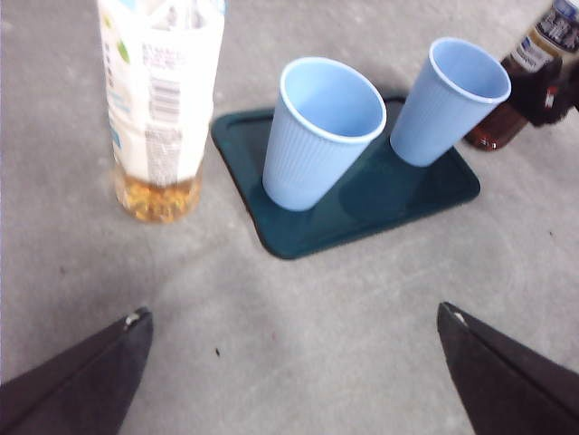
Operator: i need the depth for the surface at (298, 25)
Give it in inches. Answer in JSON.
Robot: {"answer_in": 21.1}
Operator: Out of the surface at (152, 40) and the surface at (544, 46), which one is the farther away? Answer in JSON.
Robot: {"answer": "surface at (544, 46)"}
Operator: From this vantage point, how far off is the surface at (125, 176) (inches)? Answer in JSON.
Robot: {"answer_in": 11.5}
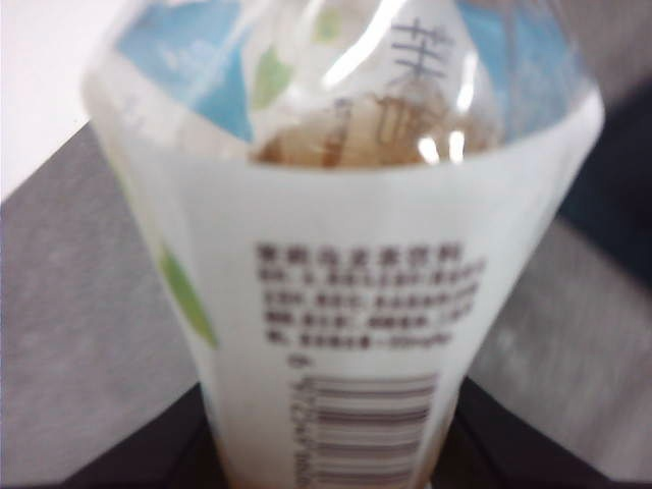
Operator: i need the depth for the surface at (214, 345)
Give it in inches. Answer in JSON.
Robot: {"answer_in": 5.7}
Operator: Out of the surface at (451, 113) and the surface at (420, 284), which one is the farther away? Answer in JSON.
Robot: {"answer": "surface at (451, 113)"}
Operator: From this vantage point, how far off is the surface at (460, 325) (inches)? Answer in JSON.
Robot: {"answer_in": 9.5}
